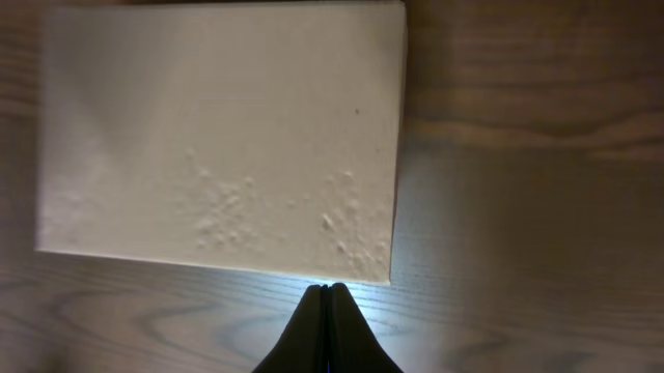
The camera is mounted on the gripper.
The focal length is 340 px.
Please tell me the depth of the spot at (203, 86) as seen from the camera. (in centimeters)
17.8 cm
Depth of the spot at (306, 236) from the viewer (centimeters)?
18.9 cm
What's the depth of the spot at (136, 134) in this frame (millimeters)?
190 mm
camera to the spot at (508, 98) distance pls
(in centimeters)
25.4 cm
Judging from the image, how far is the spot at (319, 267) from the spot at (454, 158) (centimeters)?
15.1 cm
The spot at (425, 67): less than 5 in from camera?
No
